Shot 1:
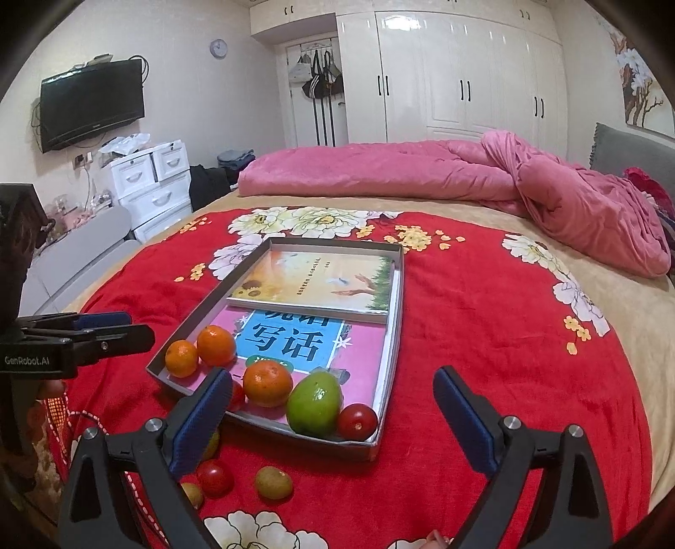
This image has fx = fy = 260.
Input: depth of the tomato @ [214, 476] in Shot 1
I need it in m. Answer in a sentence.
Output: I'd say 0.142 m.
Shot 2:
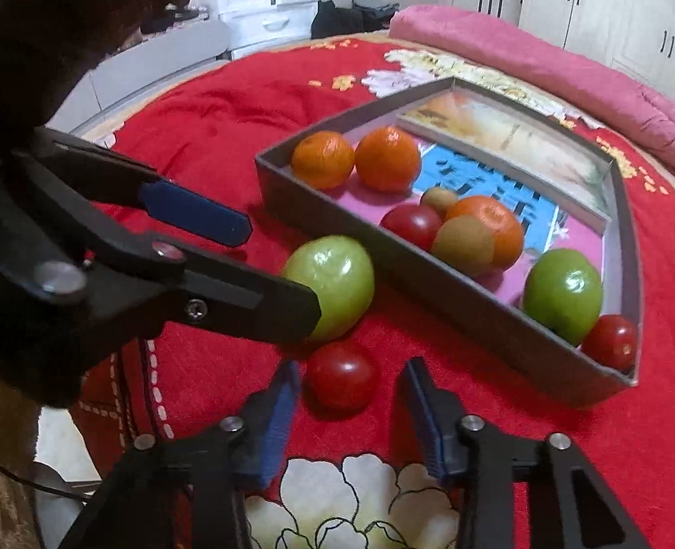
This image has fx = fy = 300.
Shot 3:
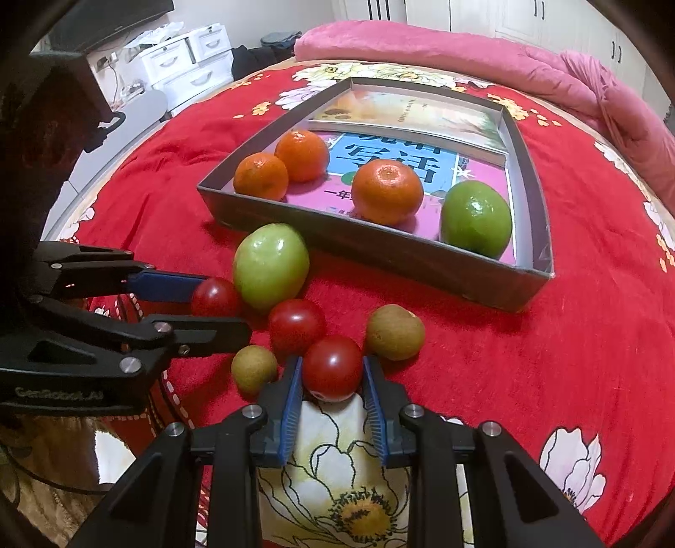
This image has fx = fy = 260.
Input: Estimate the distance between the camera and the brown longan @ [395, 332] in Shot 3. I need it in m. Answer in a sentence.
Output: I'd say 0.107 m.
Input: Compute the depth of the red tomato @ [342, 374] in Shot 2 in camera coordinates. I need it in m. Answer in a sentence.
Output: The camera is 0.107 m from the red tomato @ [342, 374] in Shot 2.
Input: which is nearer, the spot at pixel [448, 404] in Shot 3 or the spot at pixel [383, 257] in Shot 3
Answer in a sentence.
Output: The nearer one is the spot at pixel [448, 404] in Shot 3.
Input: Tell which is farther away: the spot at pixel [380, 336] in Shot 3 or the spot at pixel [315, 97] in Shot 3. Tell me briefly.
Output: Farther: the spot at pixel [315, 97] in Shot 3
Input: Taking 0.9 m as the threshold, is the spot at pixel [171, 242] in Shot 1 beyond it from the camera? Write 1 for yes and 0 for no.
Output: 0
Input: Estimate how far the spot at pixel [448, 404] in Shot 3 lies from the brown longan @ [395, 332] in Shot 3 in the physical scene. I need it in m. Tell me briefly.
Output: Best guess: 0.043 m.
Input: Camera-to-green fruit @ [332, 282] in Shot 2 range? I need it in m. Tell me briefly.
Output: Around 0.117 m.
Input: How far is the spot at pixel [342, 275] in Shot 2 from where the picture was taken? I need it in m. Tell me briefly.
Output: About 0.118 m.
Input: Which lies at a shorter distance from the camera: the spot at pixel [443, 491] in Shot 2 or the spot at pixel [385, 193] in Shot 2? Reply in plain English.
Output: The spot at pixel [443, 491] in Shot 2, by the look of it.
